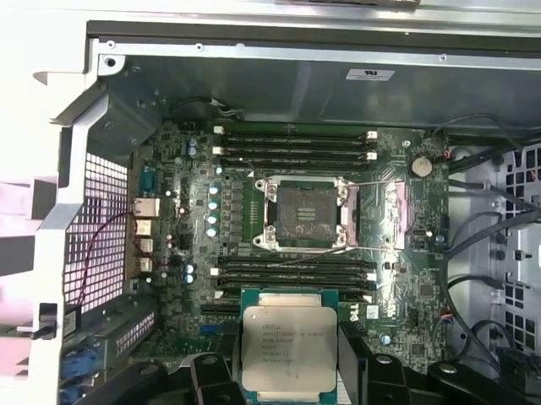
The distance of the spot at (451, 224) from the socket at (306, 213) is about 0.155 m.
The camera depth at the socket at (306, 213) is 0.331 m.
The distance between the lens and the motherboard at (178, 229) is 0.332 m.
Of the spot at (451, 224) and the cpu at (289, 349), the lower depth value goes to the cpu at (289, 349).
In the depth comparison of the spot at (467, 288) and the spot at (56, 320), the closer one is the spot at (56, 320).
The z-distance from the camera to the spot at (414, 186) is 0.336 m.
Judging by eye, the spot at (289, 298) is 0.151 m from the camera.
